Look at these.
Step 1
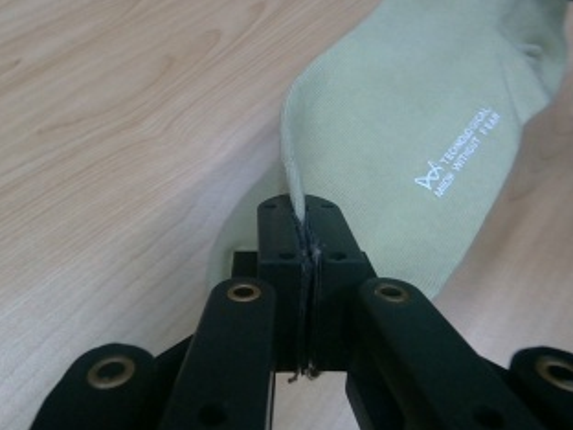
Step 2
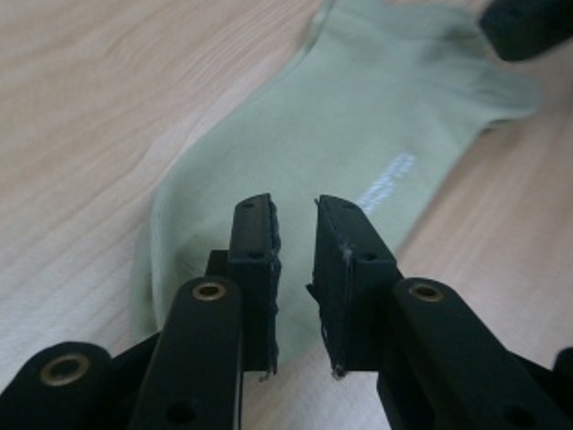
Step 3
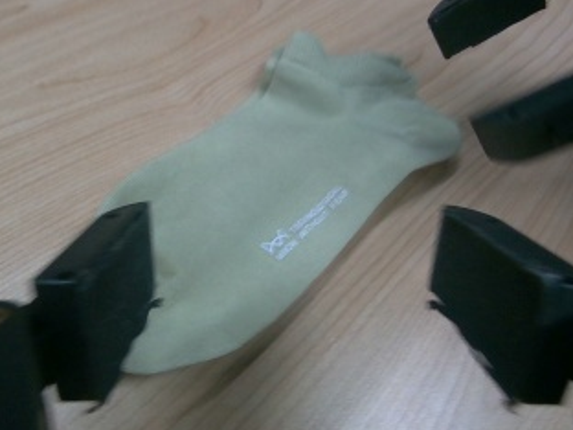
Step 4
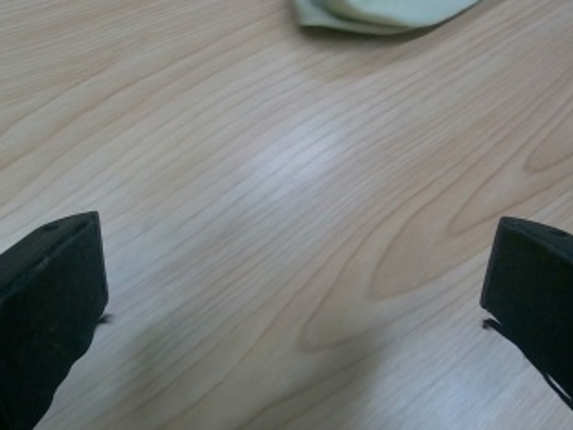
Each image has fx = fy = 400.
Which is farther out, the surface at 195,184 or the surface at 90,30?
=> The surface at 90,30.
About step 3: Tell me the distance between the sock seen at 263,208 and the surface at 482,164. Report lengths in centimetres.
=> 12.0cm.
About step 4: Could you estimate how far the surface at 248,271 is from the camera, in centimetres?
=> 12.7cm.
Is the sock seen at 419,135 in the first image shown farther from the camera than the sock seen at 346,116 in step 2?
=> No.
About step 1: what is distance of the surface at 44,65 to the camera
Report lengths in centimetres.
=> 24.4cm.
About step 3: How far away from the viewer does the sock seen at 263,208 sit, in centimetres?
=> 16.4cm.
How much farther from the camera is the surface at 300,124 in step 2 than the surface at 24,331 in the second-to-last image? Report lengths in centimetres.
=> 10.4cm.
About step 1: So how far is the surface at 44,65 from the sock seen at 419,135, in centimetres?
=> 23.9cm.
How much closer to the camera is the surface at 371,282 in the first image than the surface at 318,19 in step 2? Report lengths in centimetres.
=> 11.1cm.
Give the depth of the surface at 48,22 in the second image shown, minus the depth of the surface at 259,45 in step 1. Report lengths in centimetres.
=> -11.5cm.
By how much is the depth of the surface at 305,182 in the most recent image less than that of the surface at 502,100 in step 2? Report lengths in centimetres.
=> 4.1cm.
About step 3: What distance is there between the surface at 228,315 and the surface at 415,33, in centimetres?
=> 21.6cm.
